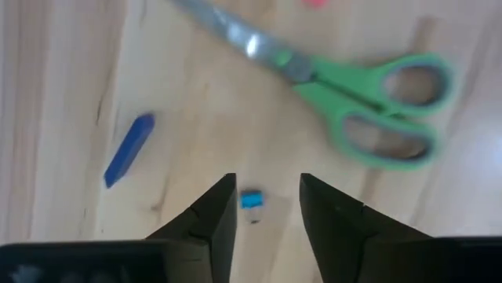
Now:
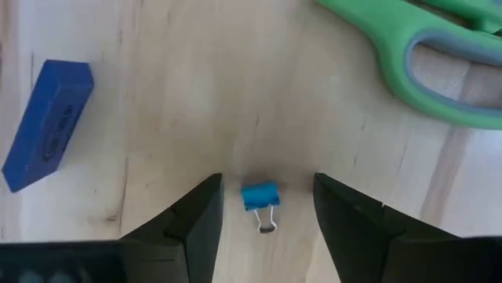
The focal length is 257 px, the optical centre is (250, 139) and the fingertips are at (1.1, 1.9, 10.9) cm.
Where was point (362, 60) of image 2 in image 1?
[316, 125]
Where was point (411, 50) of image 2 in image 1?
[343, 122]
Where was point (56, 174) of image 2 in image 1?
[128, 178]
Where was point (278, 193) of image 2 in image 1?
[263, 198]
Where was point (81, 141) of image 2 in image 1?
[144, 159]
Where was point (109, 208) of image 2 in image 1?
[154, 202]
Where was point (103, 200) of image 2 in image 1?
[151, 197]
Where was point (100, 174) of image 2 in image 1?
[152, 180]
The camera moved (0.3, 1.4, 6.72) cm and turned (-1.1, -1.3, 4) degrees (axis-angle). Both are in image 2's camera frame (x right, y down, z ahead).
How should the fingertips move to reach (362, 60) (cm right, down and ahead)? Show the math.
Same point in image 1: (316, 125)
Lens distortion: small
Corrected for the turn = (316, 125) rotated by (1.1, 1.3, -4) degrees = (321, 115)
Shift in y = 115 - 60 = 55 px
Pixels from centre = 115 - 139 = -24 px
Depth = (focal length · move down - pixels from centre · move ahead) / shift = (257 · 1.4 - (-24) · 6.72) / 55 = (359.8 - (-161.28)) / 55 = 521.08 / 55 = 9.5 cm
Right of the camera = (x - centre x) · depth / focal length = (362 - 250) · 9.5 / 257 = 4.1 cm
Down from the camera = (y - centre y) · depth / focal length = (60 - 139) · 9.5 / 257 = -2.9 cm
Offset = (right, down, depth) - fingertips = (4.1, -2.9, 9.5) - (1.1, 1.9, 10.9) = (3.0, -4.8, -1.4) cm
Would the fingertips close on that exact spot? no
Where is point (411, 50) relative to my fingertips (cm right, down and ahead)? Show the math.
Same point in image 1: (343, 122)
Lens distortion: small
Corrected for the turn = (343, 122) rotated by (1.1, 1.3, -4) degrees = (348, 110)
Shift in x = 348 - 411 = -63 px
Pixels from centre = 348 - 250 = 98 px
Depth = (focal length · move right - pixels from centre · move ahead) / shift = (257 · 0.3 - 98 · 6.72) / (-63) = (77.1 - 658.56) / (-63) = -581.46 / (-63) = 9.2 cm
Right of the camera = (x - centre x) · depth / focal length = (411 - 250) · 9.2 / 257 = 5.8 cm
Down from the camera = (y - centre y) · depth / focal length = (50 - 139) · 9.2 / 257 = -3.2 cm
Offset = (right, down, depth) - fingertips = (5.8, -3.2, 9.2) - (1.1, 1.9, 10.9) = (4.7, -5.1, -1.7) cm
Would the fingertips close on that exact spot? no
